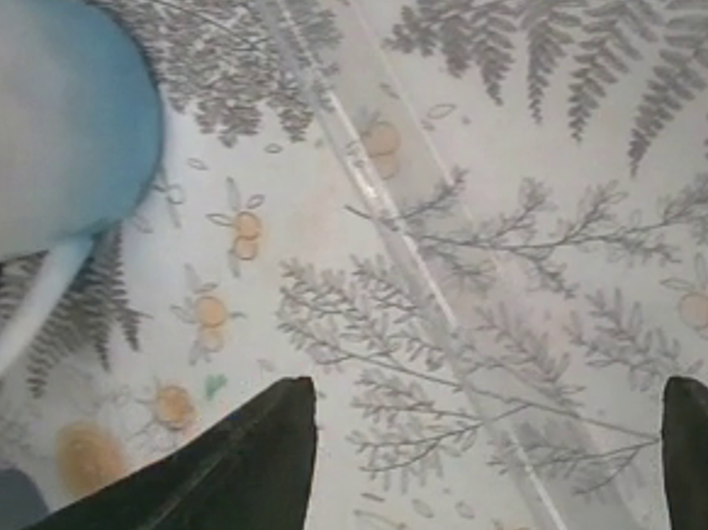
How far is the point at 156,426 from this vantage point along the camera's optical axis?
1.206 feet

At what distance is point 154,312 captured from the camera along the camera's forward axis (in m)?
0.36

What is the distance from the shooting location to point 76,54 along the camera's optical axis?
12.14 inches

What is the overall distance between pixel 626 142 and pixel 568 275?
0.135 feet

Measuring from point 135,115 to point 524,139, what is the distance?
0.436 ft

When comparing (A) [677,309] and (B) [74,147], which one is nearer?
(A) [677,309]

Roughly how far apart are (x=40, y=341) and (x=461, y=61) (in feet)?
0.71

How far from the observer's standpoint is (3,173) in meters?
0.28

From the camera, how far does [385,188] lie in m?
0.29

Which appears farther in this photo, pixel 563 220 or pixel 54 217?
pixel 54 217

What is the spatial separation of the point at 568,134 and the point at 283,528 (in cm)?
15.9

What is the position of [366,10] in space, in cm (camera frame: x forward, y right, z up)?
(28.3, 0.4, 7.4)

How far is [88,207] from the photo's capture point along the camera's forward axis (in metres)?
0.32

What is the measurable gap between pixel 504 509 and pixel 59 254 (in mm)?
173

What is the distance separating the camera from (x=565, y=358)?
0.27 metres

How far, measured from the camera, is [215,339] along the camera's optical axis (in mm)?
342

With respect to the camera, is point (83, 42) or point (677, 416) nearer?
point (677, 416)

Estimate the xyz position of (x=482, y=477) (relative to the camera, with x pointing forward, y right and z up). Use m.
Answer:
(0.292, 0.040, -0.066)

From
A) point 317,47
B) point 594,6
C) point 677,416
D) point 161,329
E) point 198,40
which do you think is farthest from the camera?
point 161,329

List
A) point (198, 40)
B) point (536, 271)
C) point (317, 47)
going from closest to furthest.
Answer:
point (536, 271) → point (317, 47) → point (198, 40)

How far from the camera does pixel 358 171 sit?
29.5 centimetres

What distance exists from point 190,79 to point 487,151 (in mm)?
110

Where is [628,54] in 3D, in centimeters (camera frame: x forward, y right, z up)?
(24.1, 7.1, 5.5)
